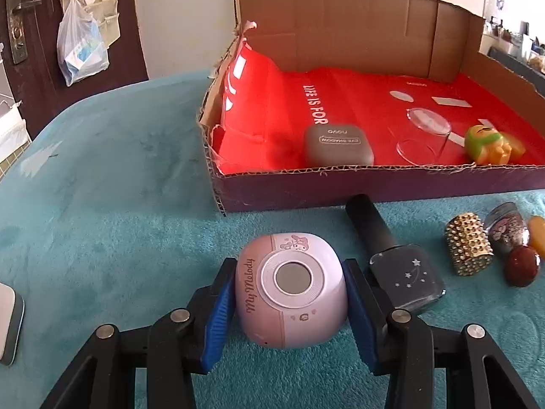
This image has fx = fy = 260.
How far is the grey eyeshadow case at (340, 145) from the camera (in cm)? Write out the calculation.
Real size ~ 4.7 cm
Edges: (304, 145), (370, 145)
Size in pixels = 370 - 304 = 66 px
Depth = focal length * real size / size in pixels = 260 * 4.7 / 66 = 18.5 cm
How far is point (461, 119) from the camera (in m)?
0.26
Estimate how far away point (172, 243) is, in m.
0.14
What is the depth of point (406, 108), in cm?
26.2
